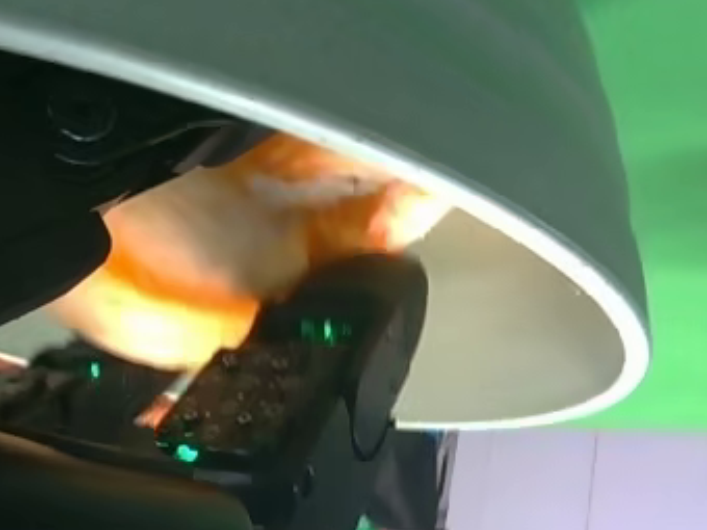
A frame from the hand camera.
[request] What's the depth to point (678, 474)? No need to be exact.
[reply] ~85 in
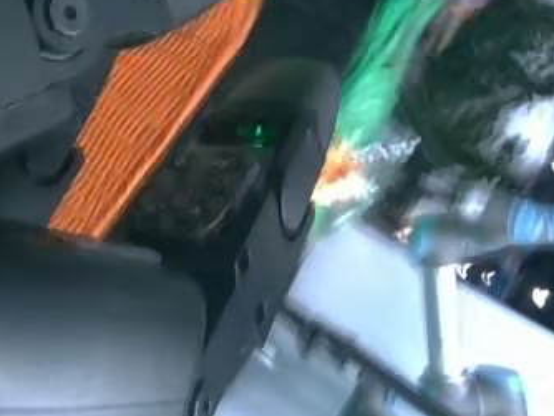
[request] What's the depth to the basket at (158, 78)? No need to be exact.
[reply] ~20 in
